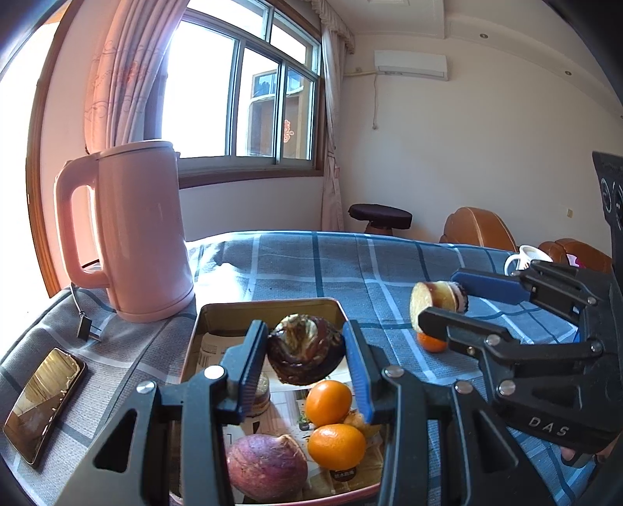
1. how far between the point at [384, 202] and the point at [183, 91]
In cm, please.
215.4 centimeters.
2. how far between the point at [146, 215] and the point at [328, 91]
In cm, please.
232.0 centimeters.
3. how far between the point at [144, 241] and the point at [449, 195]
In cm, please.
255.9 centimeters.
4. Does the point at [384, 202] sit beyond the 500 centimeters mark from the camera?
No.
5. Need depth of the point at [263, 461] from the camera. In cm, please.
9.4 centimeters.
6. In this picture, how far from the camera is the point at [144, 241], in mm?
243 millimeters.
